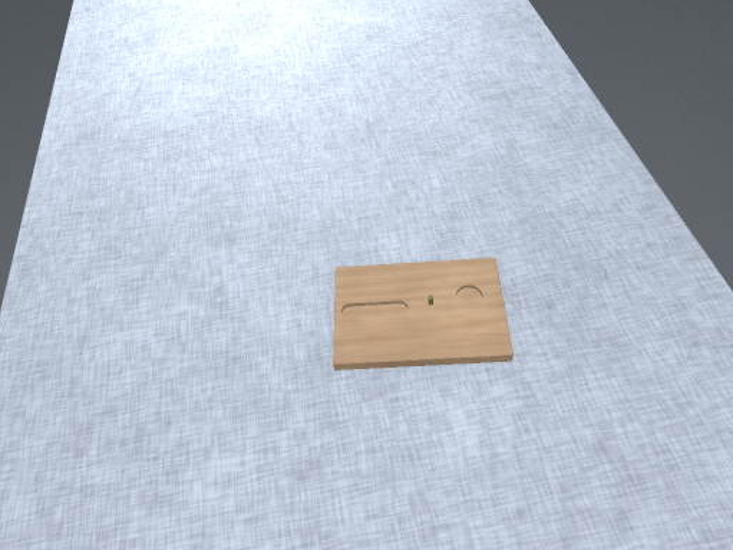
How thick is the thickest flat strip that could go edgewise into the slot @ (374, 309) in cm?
1.4
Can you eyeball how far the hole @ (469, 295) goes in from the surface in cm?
0.4
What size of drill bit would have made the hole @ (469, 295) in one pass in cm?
2.1
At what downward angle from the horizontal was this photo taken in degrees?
52
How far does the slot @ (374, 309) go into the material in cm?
0.4
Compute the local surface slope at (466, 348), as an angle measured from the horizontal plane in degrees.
0
